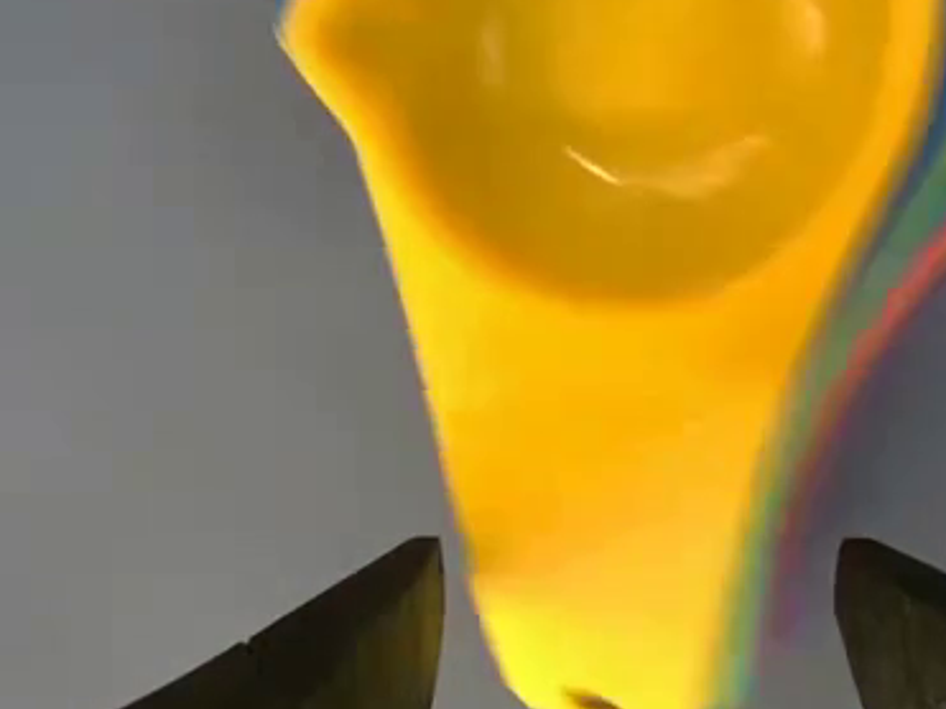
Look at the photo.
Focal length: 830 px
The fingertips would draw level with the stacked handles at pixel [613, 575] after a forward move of 0.010 m.
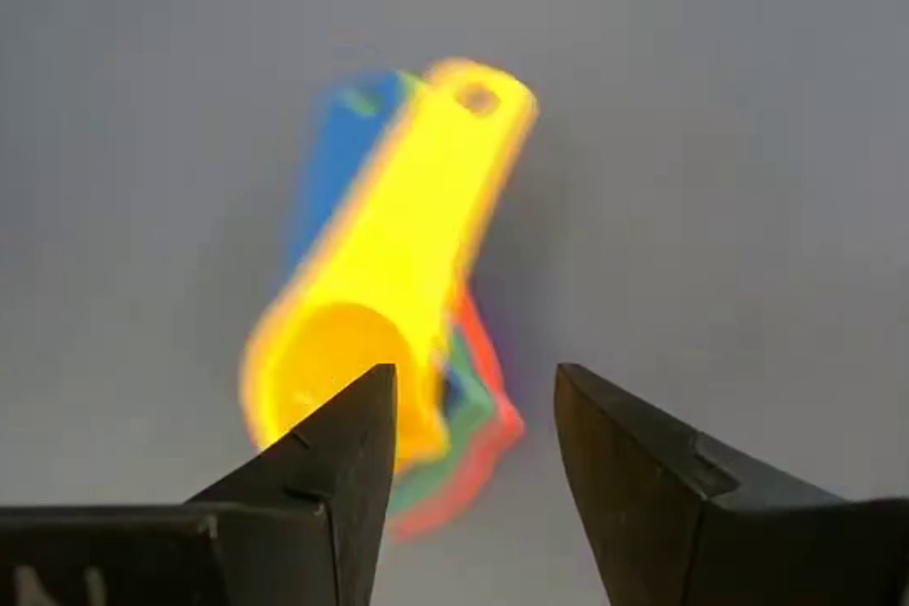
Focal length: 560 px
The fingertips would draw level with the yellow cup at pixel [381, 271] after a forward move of 0.039 m.
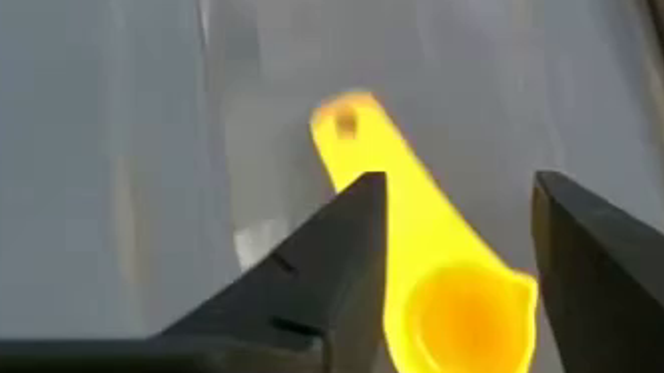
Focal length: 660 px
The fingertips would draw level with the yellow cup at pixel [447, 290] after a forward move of 0.107 m.
